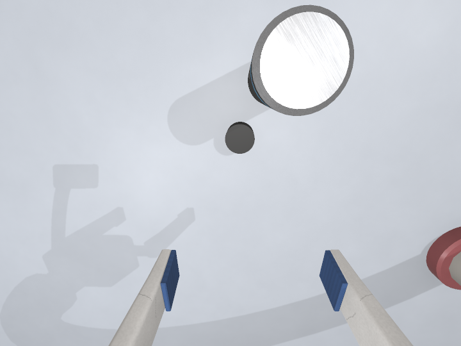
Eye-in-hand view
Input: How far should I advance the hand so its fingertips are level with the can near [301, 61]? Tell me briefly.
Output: 4.1 centimeters more.
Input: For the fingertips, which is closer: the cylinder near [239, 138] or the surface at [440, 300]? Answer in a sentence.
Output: I'd say the cylinder near [239, 138].
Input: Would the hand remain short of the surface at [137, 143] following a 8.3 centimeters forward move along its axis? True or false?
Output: True
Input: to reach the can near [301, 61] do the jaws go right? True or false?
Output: True
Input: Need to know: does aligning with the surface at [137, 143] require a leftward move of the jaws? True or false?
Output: True
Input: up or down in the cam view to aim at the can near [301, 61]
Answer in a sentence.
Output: Camera frame says up.
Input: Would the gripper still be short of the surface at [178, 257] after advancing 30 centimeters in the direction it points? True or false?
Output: False
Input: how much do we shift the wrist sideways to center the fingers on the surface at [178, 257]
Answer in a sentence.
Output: It comes to 8.8 centimeters to the left.
